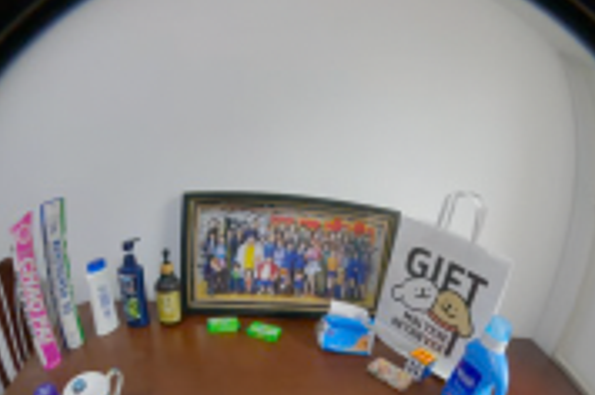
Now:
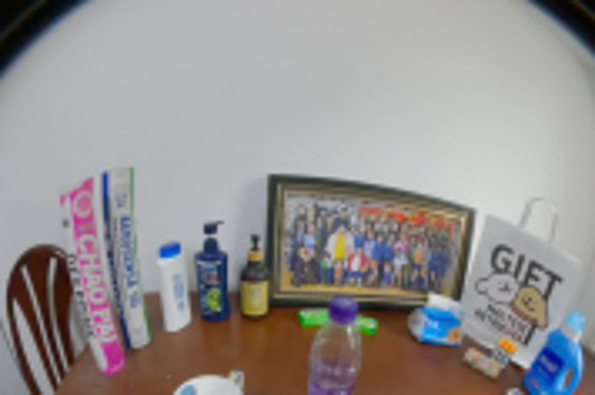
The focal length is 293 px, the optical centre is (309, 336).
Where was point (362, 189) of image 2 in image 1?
[270, 199]
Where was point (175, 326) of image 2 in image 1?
[104, 330]
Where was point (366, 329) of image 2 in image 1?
[267, 337]
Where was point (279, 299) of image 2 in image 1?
[193, 308]
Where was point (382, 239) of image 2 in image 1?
[292, 247]
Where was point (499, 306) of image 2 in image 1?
[416, 313]
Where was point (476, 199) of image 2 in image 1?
[405, 201]
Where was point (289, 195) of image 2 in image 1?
[202, 210]
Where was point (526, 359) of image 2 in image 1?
[446, 371]
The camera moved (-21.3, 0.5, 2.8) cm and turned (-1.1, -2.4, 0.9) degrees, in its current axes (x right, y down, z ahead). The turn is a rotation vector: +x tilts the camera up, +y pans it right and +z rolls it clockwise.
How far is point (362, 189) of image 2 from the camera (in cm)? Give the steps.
Match in image 1: (270, 199)
Lens distortion: too large to triangulate
Estimated depth ≈ 66.5 cm
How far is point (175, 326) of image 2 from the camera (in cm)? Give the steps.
Match in image 1: (104, 330)
Lens distortion: too large to triangulate
Estimated depth ≈ 64.0 cm
